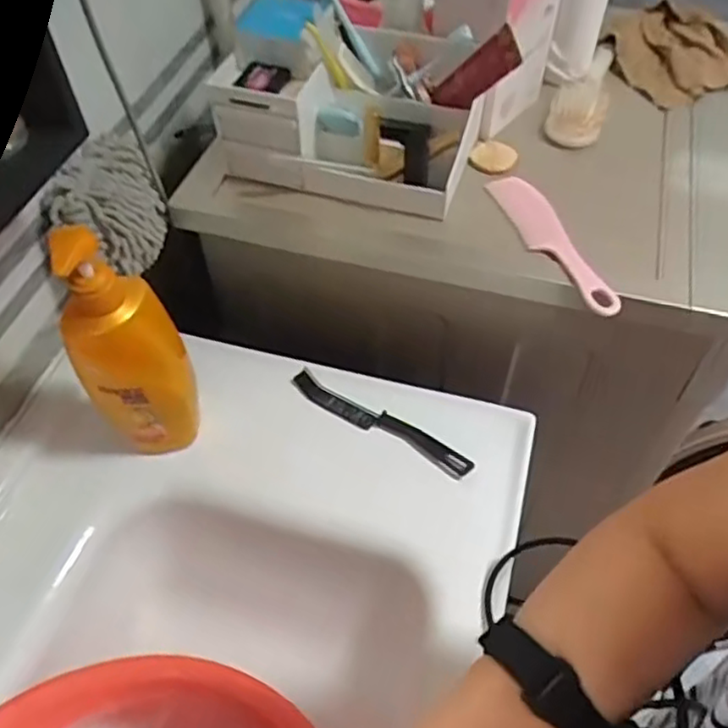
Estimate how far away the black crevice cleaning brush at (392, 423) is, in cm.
68.5
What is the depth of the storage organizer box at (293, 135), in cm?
69.1
